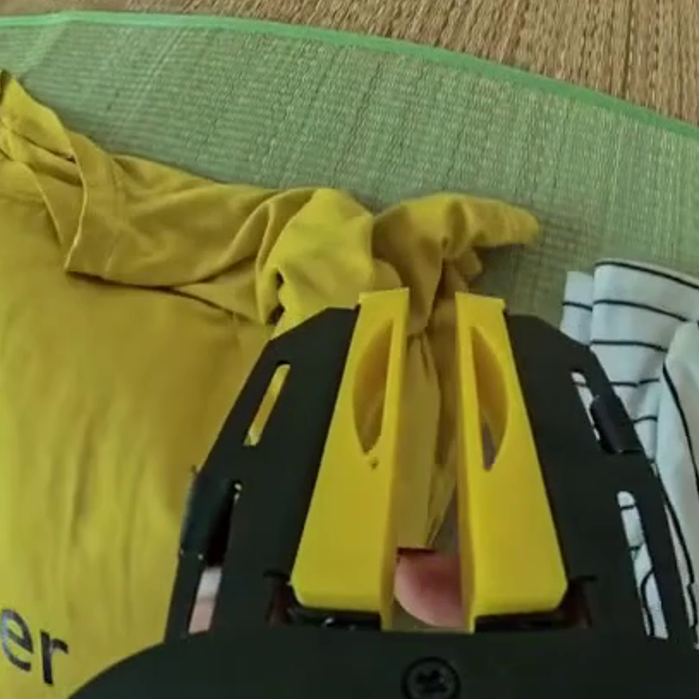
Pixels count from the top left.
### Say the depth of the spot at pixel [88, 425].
27.9cm.

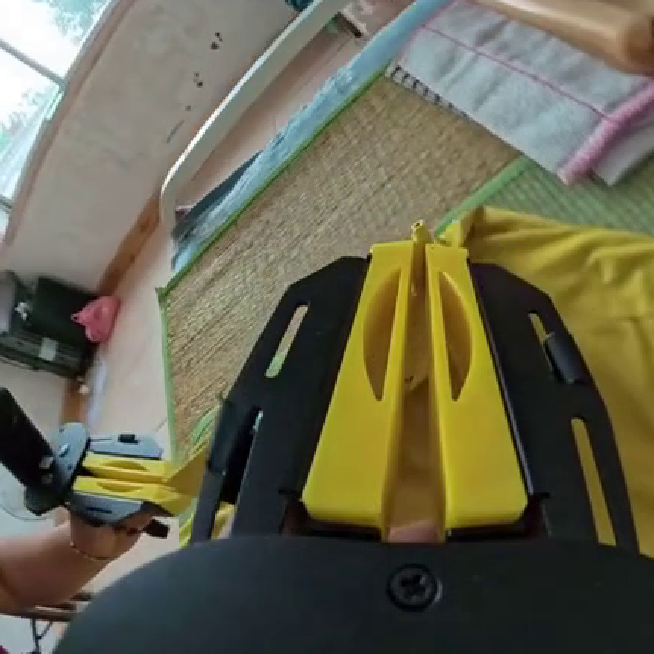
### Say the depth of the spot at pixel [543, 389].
7.3cm.

